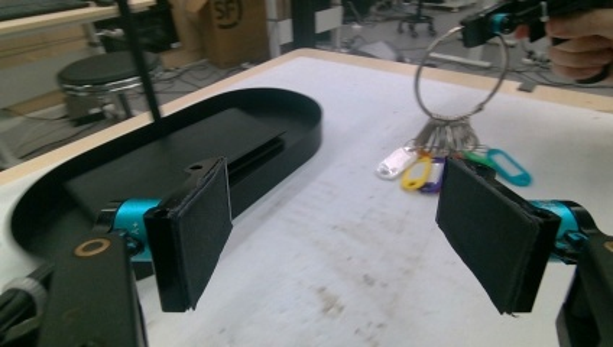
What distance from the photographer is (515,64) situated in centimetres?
235.2

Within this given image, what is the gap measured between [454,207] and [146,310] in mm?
191

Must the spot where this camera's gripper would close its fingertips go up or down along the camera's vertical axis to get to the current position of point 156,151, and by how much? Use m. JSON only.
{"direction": "up", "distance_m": 0.029}

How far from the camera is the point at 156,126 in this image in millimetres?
325

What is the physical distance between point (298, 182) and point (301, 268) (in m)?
0.095

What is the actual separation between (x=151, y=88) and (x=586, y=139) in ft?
1.488

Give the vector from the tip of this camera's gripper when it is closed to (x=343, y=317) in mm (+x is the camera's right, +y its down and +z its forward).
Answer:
(12, 78, 73)

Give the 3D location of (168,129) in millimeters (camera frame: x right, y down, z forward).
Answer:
(-150, -48, 340)

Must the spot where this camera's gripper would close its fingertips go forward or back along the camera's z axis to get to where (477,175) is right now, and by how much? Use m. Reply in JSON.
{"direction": "back", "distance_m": 0.025}

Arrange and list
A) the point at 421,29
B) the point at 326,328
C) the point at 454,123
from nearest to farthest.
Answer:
1. the point at 326,328
2. the point at 454,123
3. the point at 421,29

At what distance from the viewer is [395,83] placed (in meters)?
0.484

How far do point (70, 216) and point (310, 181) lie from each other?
206 mm

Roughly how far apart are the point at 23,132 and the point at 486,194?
7.773 feet

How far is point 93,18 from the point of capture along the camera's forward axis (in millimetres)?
1200

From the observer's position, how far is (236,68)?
8.179 ft

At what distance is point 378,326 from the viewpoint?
18.1 cm

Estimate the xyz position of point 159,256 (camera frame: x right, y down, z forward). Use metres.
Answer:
(-0.032, 0.018, 0.069)

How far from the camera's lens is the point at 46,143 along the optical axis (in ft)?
5.401

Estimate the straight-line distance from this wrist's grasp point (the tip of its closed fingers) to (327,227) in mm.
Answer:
136

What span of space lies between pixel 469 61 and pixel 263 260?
2.638 m

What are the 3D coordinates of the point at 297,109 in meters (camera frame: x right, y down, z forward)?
(-0.012, -0.079, 0.389)

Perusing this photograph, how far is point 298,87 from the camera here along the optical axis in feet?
1.575

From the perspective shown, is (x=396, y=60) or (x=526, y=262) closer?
(x=526, y=262)

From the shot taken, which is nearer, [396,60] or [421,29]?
[396,60]

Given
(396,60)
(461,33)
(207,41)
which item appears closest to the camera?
(461,33)

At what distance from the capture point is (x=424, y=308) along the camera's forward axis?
0.189 m

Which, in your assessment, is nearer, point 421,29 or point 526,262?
point 526,262
